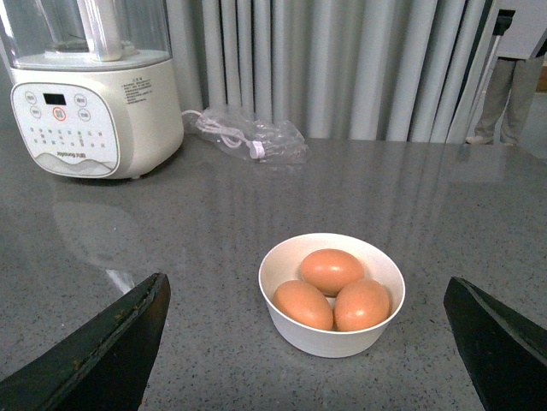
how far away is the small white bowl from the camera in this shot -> 30.9 centimeters
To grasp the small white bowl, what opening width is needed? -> 11.3 centimeters
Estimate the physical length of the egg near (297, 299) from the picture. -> 4.9 centimeters
